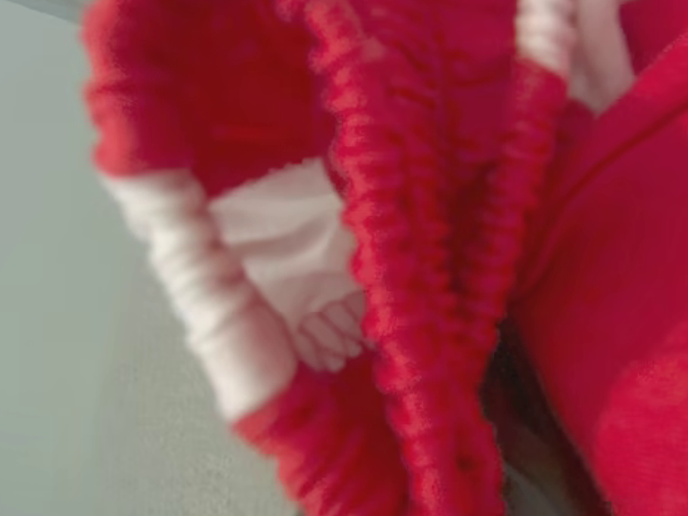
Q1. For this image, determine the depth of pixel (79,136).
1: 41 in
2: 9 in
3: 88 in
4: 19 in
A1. 1

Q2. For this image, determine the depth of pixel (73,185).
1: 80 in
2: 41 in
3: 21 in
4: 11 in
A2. 2

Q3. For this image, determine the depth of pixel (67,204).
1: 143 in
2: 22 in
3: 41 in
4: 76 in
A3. 3

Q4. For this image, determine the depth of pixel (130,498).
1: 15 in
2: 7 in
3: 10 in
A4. 1

